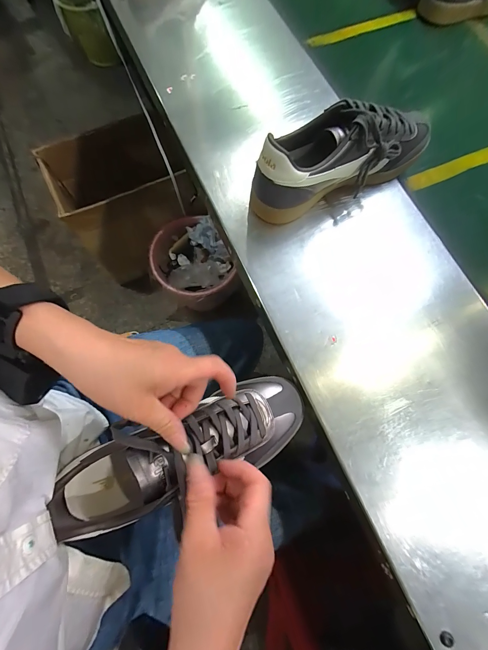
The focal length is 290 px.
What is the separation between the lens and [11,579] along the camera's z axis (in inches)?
6.47

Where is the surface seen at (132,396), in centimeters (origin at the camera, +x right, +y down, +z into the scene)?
(-8.6, 5.5, 22.1)

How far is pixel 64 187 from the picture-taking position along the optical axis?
884 mm

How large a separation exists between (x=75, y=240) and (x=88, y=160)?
403 mm

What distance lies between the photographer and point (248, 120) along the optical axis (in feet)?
1.462

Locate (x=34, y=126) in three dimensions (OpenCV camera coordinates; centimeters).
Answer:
(-94.6, -89.4, 129.5)

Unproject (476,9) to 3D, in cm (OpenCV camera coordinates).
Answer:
(44.5, -60.4, 54.9)

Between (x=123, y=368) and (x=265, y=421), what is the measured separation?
169mm

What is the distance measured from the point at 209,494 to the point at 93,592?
0.573ft

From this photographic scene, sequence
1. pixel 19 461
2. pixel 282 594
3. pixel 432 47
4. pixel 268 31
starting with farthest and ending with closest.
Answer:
pixel 282 594 > pixel 432 47 > pixel 268 31 > pixel 19 461

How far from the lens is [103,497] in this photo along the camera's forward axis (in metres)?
0.303

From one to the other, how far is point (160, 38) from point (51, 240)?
83.5 centimetres

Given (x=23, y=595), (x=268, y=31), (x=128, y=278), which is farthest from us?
(x=128, y=278)

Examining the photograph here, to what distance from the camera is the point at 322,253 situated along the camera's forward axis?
411 mm

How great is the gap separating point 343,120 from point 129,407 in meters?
0.390

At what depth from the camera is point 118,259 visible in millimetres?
925

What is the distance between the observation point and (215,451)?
282 millimetres

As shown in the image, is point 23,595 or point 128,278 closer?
point 23,595

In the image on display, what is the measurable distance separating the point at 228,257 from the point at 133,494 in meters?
0.703

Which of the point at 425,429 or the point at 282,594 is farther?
the point at 282,594

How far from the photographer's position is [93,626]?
0.922ft

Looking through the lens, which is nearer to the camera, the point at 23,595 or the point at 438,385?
the point at 23,595

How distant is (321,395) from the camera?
33.4cm
